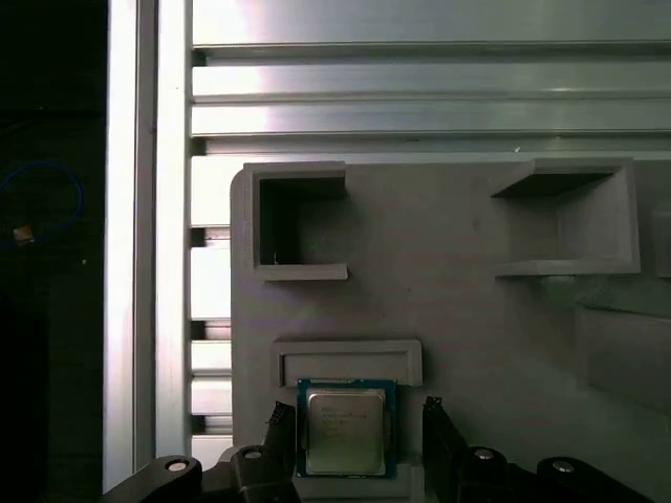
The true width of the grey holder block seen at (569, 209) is 4.7 cm.
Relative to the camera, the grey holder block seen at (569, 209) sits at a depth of 16.0 cm.
